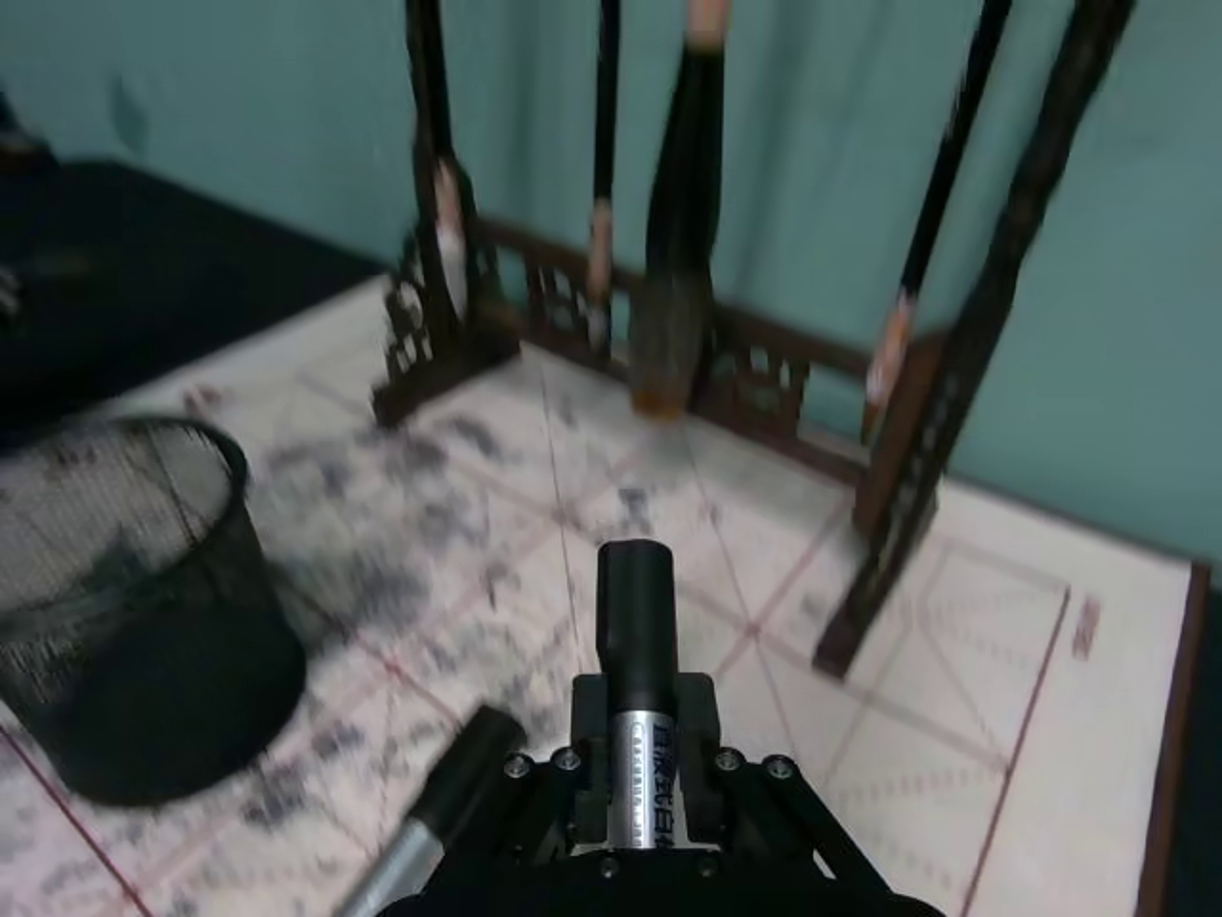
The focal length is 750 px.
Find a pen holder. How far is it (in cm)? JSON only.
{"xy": [125, 612], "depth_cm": 18.8}
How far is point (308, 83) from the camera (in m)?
0.512
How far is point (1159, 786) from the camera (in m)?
0.245
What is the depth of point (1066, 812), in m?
0.239
